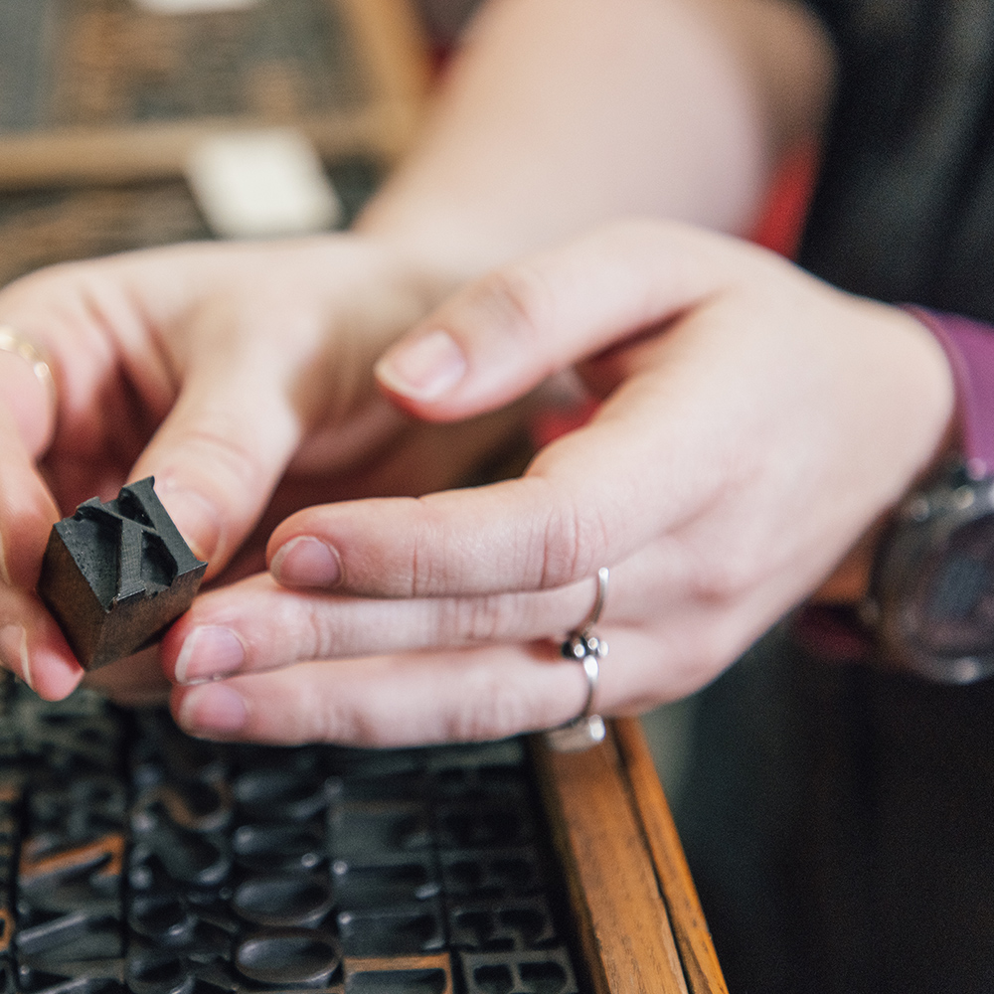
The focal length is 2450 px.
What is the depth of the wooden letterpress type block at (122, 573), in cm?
37.5
